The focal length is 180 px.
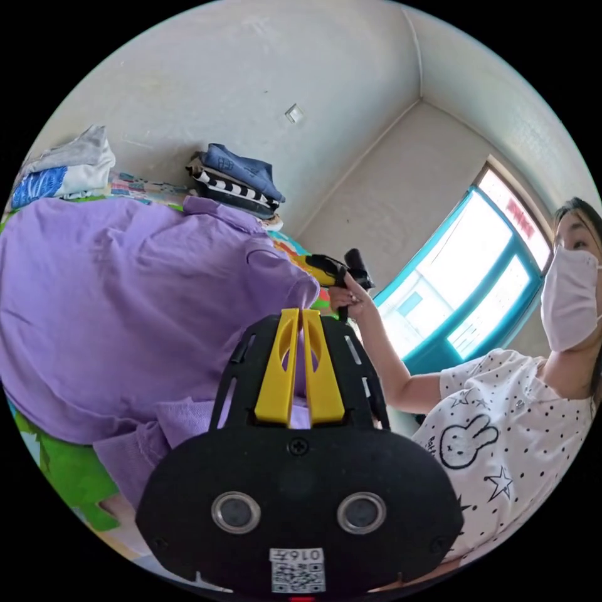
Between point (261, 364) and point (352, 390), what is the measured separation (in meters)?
0.04

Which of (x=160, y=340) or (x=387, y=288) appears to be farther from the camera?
(x=387, y=288)

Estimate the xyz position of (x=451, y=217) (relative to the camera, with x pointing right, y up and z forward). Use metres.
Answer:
(1.583, 0.964, 1.365)

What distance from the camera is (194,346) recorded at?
0.764ft

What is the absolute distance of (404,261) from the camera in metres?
1.70

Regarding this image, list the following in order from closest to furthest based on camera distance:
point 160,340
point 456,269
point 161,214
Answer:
point 160,340 → point 161,214 → point 456,269

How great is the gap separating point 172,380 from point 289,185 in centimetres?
172.4

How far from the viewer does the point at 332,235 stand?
2.00m

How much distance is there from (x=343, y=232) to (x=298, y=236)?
591mm

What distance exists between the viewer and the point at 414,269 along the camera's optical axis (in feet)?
5.51

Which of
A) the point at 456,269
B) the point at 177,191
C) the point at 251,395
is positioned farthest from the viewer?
the point at 456,269

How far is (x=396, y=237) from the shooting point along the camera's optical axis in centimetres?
169.2

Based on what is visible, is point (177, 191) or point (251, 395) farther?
point (177, 191)

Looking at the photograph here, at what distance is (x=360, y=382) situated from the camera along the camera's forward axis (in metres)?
0.07

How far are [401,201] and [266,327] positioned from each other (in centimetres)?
217.2

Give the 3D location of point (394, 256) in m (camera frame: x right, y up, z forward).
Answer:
(0.975, 0.550, 1.734)

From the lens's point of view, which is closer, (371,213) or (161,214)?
(161,214)

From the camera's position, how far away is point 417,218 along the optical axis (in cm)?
154.2

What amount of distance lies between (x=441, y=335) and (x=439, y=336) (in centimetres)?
2.4

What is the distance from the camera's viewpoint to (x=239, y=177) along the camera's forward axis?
642 millimetres

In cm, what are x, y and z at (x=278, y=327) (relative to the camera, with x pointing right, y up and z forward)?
(-1.5, -1.2, 10.3)

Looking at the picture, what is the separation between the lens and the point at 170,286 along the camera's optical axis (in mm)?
274

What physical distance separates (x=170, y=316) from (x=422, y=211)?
221.0 centimetres
